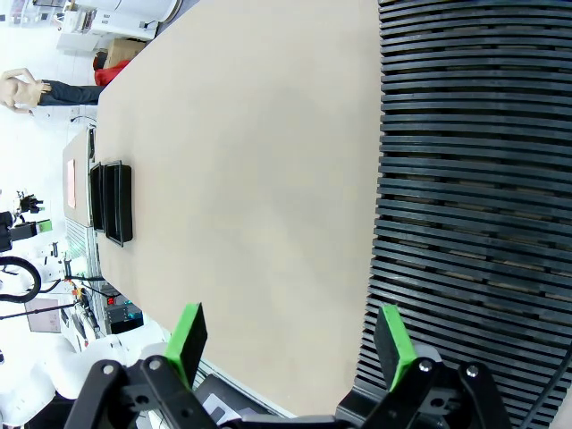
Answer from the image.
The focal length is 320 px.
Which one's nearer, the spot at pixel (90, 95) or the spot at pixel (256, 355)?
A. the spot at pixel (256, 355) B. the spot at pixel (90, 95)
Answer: A
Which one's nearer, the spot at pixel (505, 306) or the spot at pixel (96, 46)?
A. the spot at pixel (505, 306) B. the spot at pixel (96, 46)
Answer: A
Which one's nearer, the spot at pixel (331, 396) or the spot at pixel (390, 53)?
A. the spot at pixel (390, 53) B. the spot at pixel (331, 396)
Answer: A
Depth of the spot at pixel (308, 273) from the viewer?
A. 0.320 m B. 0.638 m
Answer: A
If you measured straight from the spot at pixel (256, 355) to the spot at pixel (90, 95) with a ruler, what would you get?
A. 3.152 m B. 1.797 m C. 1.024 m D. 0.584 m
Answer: A
